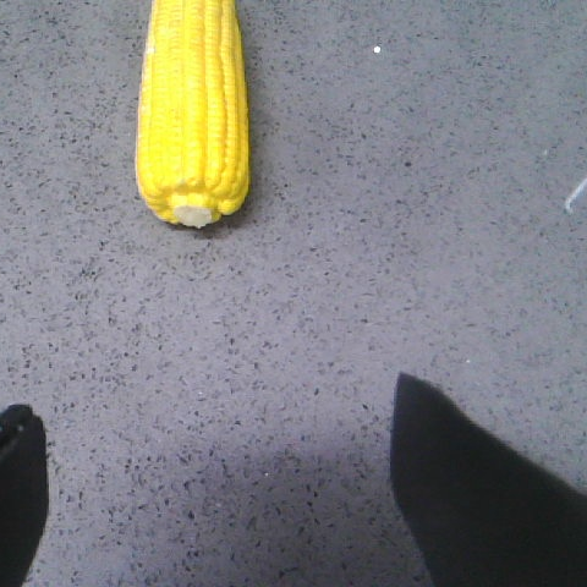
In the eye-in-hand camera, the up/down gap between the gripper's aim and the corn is 3.9 centimeters up.
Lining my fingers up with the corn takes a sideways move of 1.2 centimeters left.
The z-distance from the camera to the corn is 25.5 centimeters.
